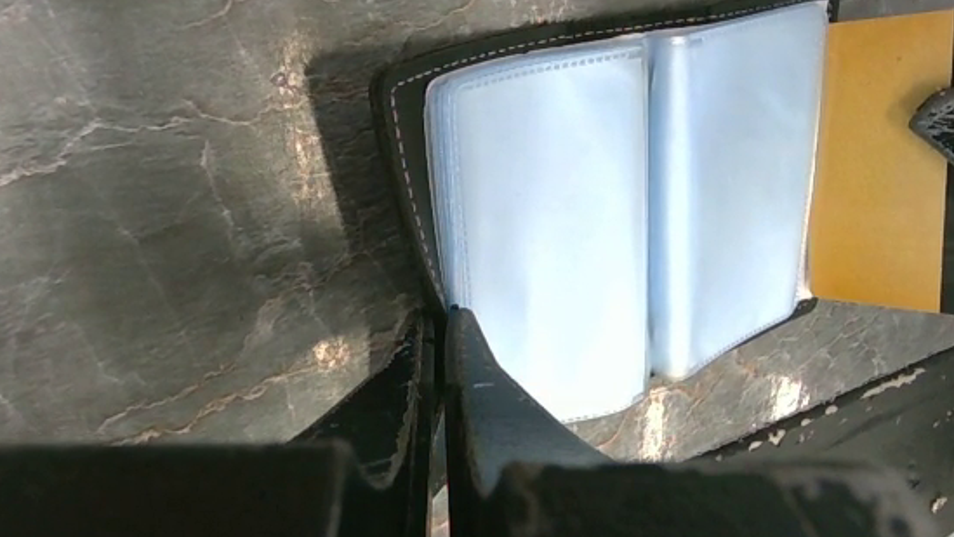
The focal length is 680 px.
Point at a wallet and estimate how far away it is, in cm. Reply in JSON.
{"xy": [603, 178], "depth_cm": 16.2}
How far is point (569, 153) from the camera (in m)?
0.15
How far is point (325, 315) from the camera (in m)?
0.15
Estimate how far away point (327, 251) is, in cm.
14.6
